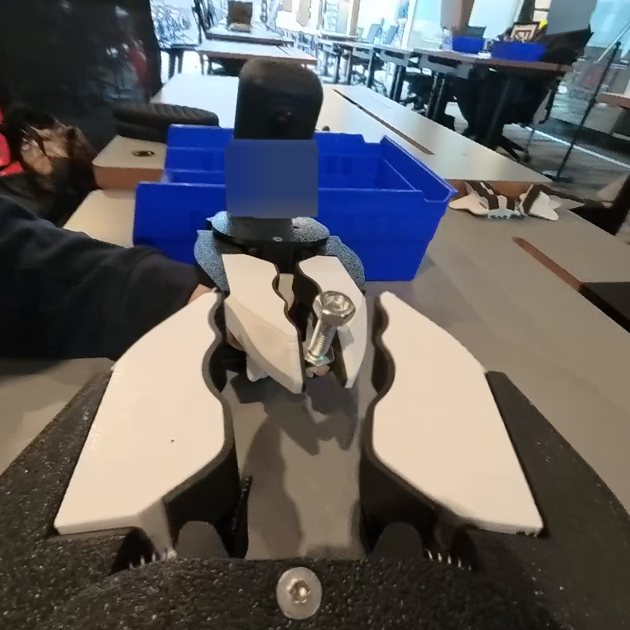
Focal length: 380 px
- the spot at (226, 229) camera depth: 221 mm.
- distant one of the bolt at (327, 329), the spot at (423, 79): The spot at (423, 79).
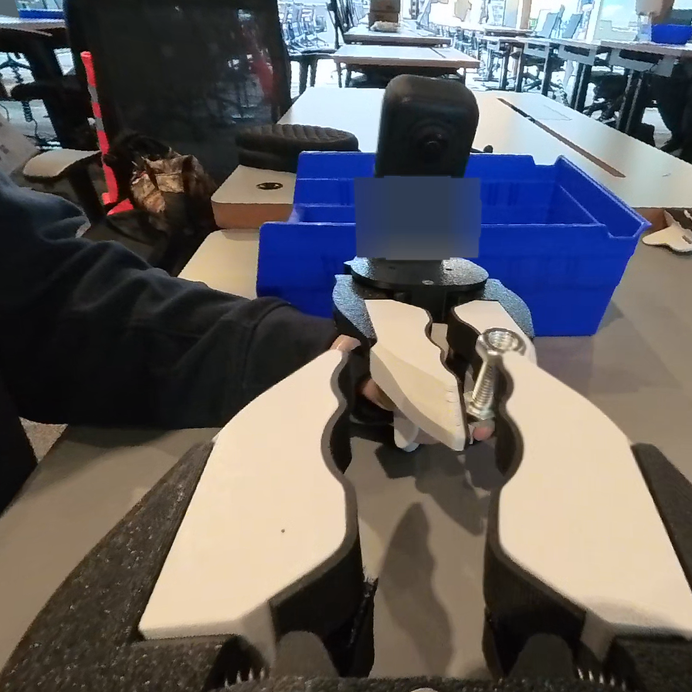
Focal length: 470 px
- the spot at (271, 316) camera depth: 319 mm.
- distant one of the spot at (661, 251), the spot at (199, 50): The spot at (199, 50).
